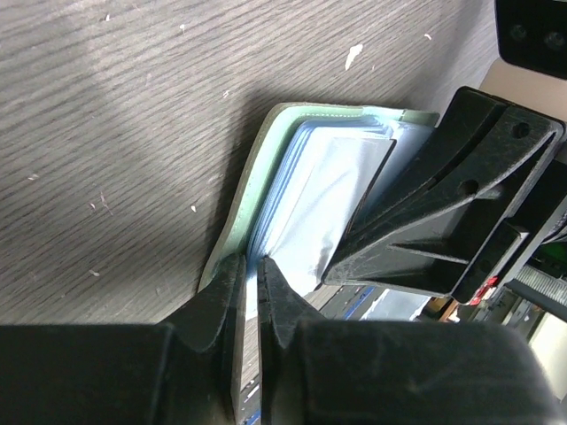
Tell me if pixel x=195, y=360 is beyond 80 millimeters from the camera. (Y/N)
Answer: N
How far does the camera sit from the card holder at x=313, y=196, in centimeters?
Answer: I'd say 14.4 centimeters.
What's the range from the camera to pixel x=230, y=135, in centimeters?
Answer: I'd estimate 11.5 centimeters.
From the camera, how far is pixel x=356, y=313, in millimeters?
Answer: It's 368 millimeters away.
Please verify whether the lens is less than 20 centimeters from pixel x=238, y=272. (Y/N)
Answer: Y
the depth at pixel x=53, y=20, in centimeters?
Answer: Estimated at 6.4 centimeters.
